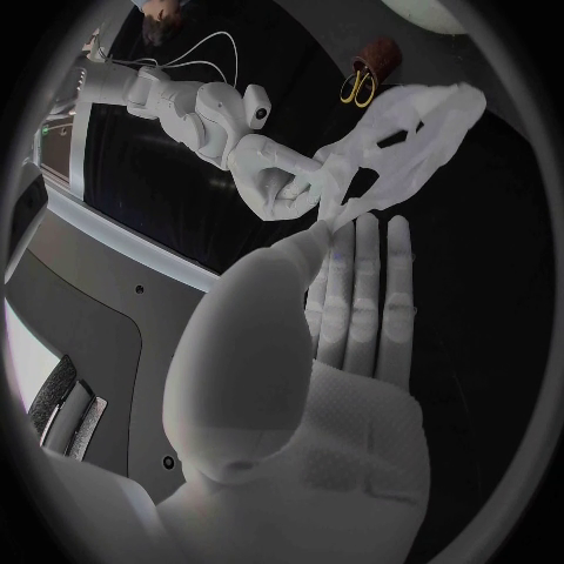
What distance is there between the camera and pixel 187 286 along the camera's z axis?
1.287 meters

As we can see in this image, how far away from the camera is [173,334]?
104.4 centimetres

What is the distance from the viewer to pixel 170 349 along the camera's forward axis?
987 mm

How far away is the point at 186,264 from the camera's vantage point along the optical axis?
1362mm
